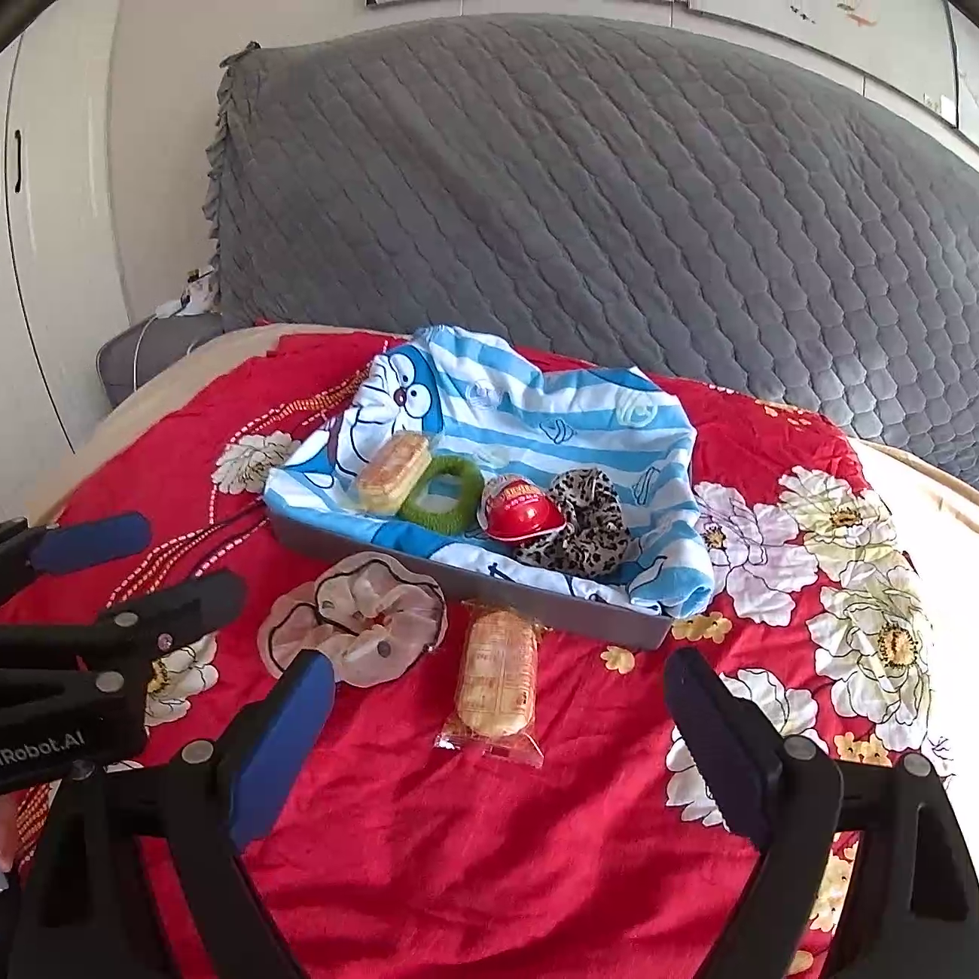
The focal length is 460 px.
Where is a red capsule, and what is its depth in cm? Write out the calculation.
Position in the image: (522, 513)
Edges: (486, 521), (549, 498)
Size in pixels = sqrt((549 - 486)^2 + (521 - 498)^2) = 67 px
Physical size ≈ 4.7 cm
Depth = focal length * physical size / size in pixels = 460 * 4.7 / 67 = 32.3 cm
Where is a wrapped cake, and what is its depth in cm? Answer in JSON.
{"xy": [394, 471], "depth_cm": 34.1}
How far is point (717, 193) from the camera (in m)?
0.46
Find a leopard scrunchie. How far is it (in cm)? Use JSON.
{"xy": [585, 519], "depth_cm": 34.2}
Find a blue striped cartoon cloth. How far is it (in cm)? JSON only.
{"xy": [550, 421], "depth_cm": 42.3}
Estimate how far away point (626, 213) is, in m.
0.51
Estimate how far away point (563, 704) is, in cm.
25.6
